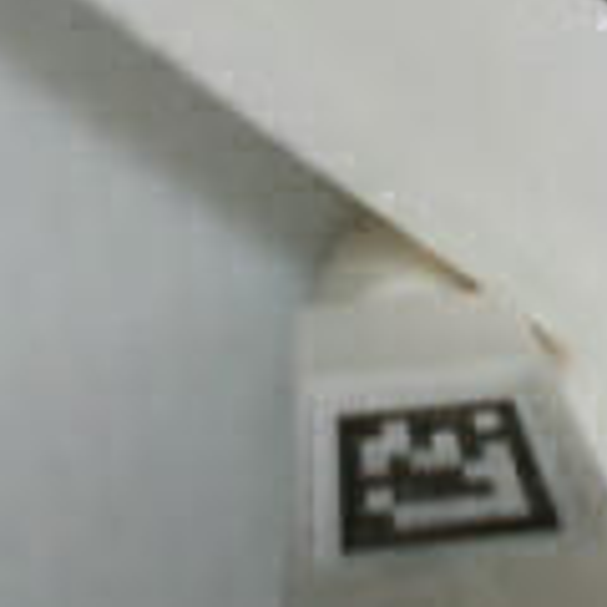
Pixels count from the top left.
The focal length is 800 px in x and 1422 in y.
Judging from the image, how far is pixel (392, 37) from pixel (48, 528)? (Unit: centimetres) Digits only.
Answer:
8.1
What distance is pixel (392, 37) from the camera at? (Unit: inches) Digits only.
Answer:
4.2
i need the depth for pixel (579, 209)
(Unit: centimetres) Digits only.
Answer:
11.0
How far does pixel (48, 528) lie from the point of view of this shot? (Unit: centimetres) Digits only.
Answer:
14.8
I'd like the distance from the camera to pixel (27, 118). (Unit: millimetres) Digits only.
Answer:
136
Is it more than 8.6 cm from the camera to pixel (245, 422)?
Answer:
yes
